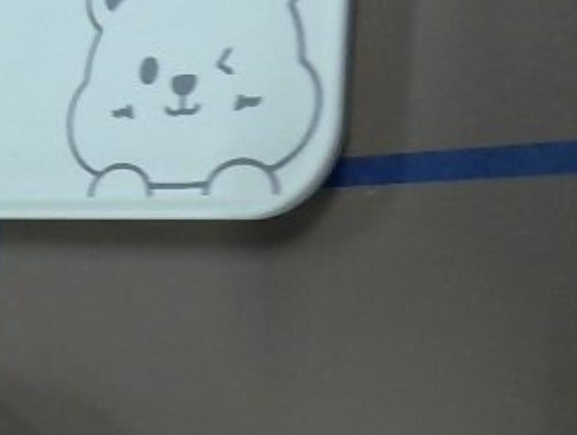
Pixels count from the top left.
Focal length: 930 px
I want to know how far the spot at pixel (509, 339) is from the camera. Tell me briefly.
Roughly 28.6 cm from the viewpoint.
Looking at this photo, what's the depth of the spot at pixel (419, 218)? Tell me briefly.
It's roughly 30.5 cm from the lens.
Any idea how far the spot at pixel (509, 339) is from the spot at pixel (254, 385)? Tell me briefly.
It comes to 8.9 cm.
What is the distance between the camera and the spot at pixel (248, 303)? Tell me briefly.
Its depth is about 33.0 cm.
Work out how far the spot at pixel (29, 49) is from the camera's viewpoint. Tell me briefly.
It's about 39.1 cm away.
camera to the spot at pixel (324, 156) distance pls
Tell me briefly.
30.9 cm or so.
